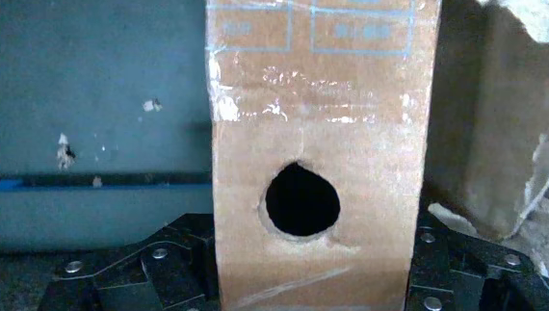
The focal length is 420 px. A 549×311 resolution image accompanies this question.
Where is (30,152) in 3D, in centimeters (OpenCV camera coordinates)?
(-15.7, -0.2, 27.5)

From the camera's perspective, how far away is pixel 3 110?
0.271m

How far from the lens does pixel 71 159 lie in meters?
0.276

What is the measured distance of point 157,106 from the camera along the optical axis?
0.273 m

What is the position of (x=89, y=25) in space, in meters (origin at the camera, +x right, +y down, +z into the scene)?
(-0.113, -0.079, 0.264)

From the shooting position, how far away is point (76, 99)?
27.1 cm

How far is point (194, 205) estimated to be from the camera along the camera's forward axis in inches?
10.38

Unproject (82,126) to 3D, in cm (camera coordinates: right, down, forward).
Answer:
(-12.3, -1.8, 27.4)

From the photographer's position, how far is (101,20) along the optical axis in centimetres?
26.4

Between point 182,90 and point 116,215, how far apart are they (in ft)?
0.293

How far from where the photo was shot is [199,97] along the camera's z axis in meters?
0.273

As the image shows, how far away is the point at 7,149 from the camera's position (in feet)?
0.900

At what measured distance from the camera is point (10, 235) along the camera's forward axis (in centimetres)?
26.1

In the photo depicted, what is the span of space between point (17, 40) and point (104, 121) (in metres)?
0.069

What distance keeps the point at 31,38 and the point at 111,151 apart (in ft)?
0.271
